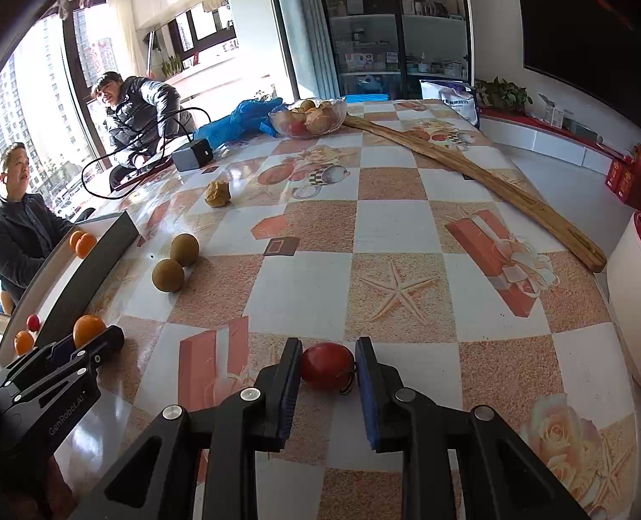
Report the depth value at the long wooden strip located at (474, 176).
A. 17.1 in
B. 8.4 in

B

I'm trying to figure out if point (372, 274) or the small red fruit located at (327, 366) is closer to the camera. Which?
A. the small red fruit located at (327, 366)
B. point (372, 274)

A

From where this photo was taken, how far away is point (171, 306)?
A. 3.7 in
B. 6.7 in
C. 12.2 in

B

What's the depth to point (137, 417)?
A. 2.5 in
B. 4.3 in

B

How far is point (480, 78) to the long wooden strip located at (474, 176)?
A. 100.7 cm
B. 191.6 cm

B

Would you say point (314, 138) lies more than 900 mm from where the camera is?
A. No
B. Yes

A

